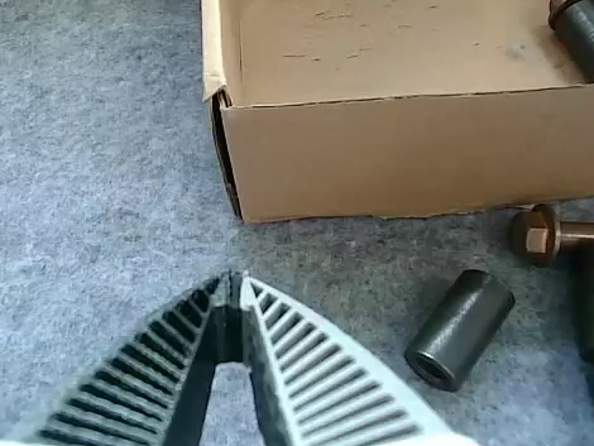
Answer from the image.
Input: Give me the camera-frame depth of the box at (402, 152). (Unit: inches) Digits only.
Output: 6.9
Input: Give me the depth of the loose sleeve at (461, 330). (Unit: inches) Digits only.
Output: 6.8
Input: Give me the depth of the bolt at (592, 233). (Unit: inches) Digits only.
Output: 7.6
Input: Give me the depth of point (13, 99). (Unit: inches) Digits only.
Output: 9.3
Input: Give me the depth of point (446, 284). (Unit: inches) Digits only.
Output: 7.7
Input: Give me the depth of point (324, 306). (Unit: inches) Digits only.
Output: 7.5
